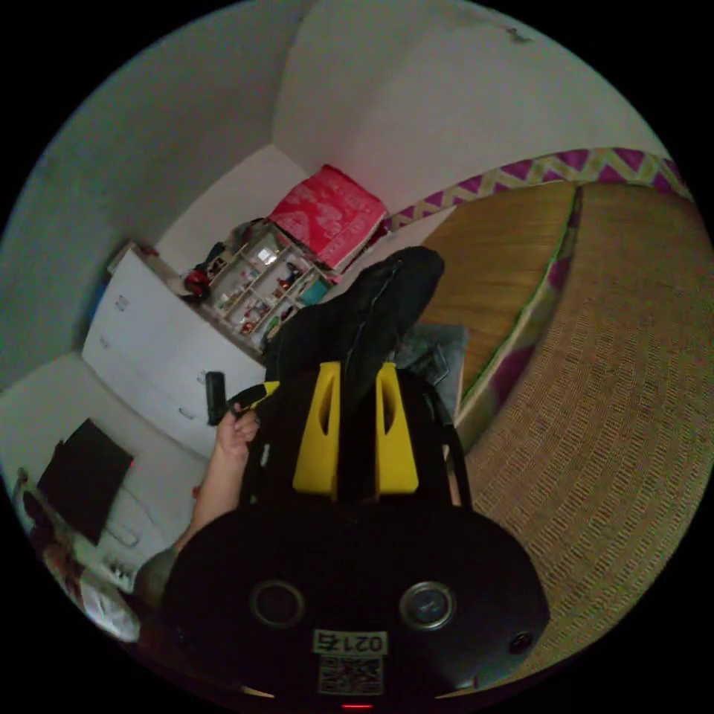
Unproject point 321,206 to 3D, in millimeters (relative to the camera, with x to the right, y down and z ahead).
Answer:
(-445, -1816, 2030)

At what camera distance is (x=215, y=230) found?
2.067 m

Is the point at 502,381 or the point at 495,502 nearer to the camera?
the point at 495,502

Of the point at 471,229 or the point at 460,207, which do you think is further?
the point at 460,207

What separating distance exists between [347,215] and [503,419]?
8.340 ft

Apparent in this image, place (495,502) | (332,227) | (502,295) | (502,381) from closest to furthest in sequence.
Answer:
(495,502)
(502,381)
(502,295)
(332,227)

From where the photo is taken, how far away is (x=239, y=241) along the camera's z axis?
209.6 centimetres

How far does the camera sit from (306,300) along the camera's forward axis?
2601 mm

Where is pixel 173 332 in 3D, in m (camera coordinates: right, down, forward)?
(-1.732, -0.296, 1.506)

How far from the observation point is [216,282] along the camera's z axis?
214.8 cm

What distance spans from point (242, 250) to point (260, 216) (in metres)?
0.562

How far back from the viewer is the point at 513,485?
256 mm

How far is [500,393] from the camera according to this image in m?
0.369

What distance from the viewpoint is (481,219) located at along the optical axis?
2.835 feet

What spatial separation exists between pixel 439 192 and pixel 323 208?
1.316 meters

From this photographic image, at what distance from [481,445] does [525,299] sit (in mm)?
397

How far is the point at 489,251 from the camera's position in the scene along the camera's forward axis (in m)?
0.665

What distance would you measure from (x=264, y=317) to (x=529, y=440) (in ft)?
9.041

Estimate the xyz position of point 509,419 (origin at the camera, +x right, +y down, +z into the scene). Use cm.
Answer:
(27.8, 10.3, 32.8)

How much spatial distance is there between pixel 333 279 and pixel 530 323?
231.1 cm

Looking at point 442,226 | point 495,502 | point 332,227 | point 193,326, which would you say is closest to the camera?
point 495,502

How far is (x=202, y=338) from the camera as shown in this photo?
173.9 centimetres

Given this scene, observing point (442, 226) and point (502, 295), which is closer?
point (502, 295)
